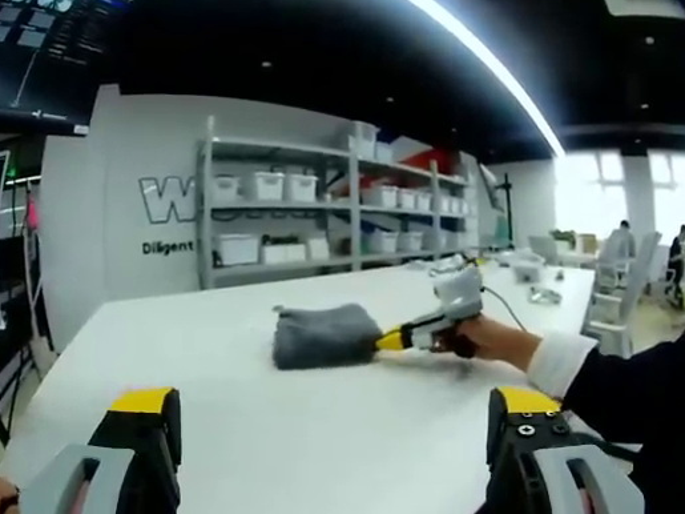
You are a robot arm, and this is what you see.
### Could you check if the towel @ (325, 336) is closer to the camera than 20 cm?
no

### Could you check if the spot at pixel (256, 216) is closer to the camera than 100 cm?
no

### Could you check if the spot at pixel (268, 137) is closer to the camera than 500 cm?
yes

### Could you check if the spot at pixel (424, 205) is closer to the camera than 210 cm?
no

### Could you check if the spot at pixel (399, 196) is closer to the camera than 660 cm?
yes

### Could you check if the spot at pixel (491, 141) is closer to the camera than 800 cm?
yes

